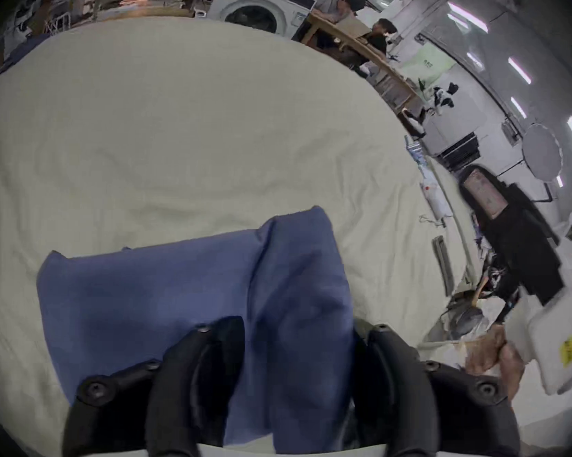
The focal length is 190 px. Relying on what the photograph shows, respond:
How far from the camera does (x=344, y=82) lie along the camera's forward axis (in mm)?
595

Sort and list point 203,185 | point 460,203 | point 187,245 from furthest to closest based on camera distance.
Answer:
point 460,203 > point 203,185 > point 187,245

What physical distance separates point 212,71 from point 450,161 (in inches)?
258.11

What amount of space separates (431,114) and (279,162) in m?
4.24

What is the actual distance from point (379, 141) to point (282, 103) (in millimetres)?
306

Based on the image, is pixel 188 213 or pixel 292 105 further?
pixel 292 105

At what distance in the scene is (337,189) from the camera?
0.27m

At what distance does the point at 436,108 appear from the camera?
2.42 m

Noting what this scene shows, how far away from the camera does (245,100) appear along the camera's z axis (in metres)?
0.26

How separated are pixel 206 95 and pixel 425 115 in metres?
4.32

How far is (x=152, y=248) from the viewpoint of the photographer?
0.13 metres

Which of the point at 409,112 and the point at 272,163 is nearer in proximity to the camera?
the point at 272,163

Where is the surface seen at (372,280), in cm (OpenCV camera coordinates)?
(11.8, 7.0, 24.3)

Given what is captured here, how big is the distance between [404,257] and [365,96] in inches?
27.72

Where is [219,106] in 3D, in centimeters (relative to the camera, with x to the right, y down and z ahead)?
(-9.2, -16.9, 22.7)

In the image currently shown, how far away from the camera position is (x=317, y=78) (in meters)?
0.46

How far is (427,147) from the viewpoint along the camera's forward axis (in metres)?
3.56

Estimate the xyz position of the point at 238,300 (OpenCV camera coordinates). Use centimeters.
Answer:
(-3.8, 5.6, 14.3)

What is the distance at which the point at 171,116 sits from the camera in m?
0.18

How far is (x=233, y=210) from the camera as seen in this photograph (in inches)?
7.13

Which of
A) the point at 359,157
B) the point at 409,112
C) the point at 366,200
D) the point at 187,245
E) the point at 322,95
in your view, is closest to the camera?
the point at 187,245

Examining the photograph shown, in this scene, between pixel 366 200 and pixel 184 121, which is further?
pixel 366 200

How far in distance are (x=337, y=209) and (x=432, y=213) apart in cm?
43.7
